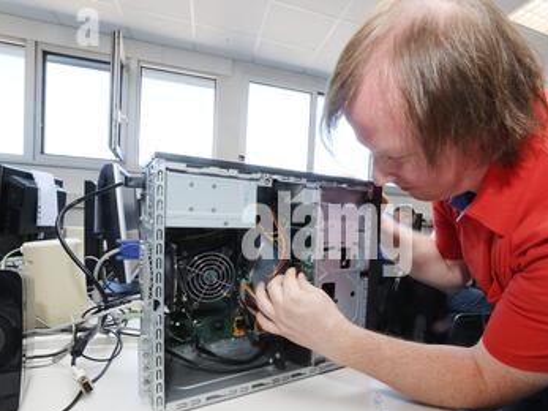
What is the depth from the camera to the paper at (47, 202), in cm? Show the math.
Edges: (44, 171), (48, 226)
Physical span across the view ~ 19.2 cm
Span in the image = sqrt((48 - 44)**2 + (226 - 171)**2) = 55 px
Focal length ~ 370 px
Distance from the camera = focal length * physical span / span in the image = 370 * 19.2 / 55 = 129.2 cm
